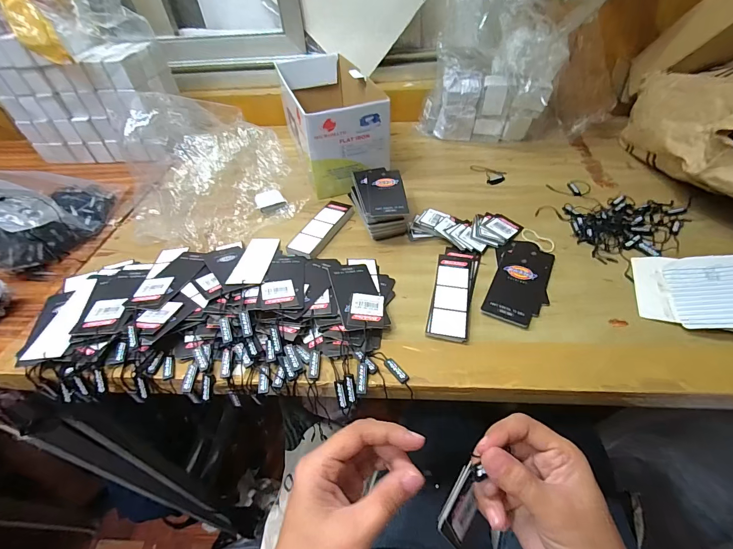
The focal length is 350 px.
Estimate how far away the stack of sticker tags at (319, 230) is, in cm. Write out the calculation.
Edges: (346, 204), (297, 255)
Physical size ≈ 10.0 cm
Apparent size = sqrt((346 - 297)^2 + (255 - 204)^2) = 71 px
Depth = focal length * physical size / apparent size = 350 * 10.0 / 71 = 49.3 cm
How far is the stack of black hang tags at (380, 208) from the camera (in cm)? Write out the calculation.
Edges: (380, 168), (380, 240)
Physical size ≈ 10.3 cm
Apparent size = 240 - 168 = 72 px
Depth = focal length * physical size / apparent size = 350 * 10.3 / 72 = 50.1 cm
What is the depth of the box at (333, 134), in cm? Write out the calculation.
Edges: (330, 53), (330, 198)
Physical size ≈ 25.5 cm
Apparent size = 198 - 53 = 145 px
Depth = focal length * physical size / apparent size = 350 * 25.5 / 145 = 61.6 cm
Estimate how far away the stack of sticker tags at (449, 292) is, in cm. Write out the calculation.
Edges: (457, 254), (445, 340)
Physical size ≈ 9.8 cm
Apparent size = sqrt((457 - 445)^2 + (340 - 254)^2) = 87 px
Depth = focal length * physical size / apparent size = 350 * 9.8 / 87 = 39.4 cm
